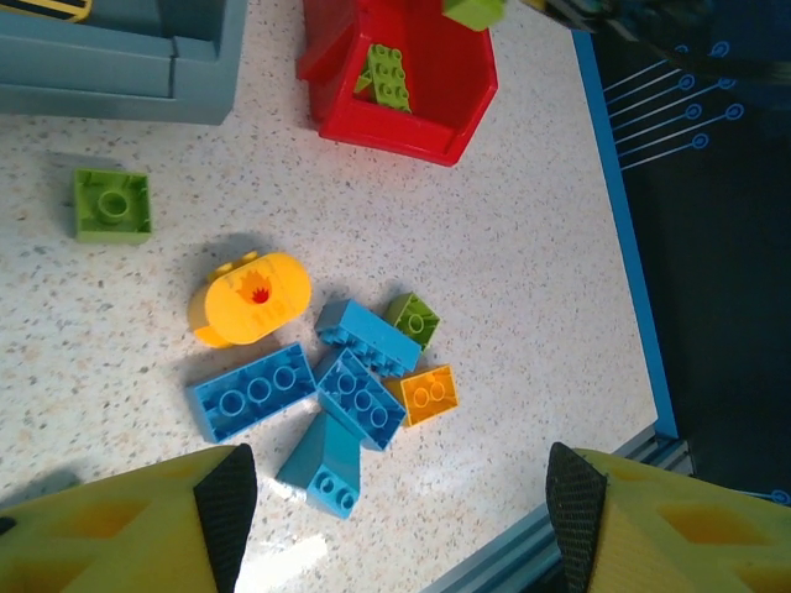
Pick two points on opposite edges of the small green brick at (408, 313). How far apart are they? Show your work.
Actual size ≈ 3.8 cm
Edge pixels: (391, 300), (433, 332)
Apparent size = √((433 - 391)² + (332 - 300)²) = 53 px
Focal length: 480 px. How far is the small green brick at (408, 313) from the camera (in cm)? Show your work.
Distance = focal length · actual size / apparent size = 480 · 3.8 / 53 = 34.4 cm
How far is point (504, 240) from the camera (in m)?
0.448
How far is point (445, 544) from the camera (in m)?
0.349
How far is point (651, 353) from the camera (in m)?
0.616
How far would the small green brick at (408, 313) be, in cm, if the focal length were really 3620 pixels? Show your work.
Distance = focal length · actual size / apparent size = 3620 · 3.8 / 53 = 259.5 cm
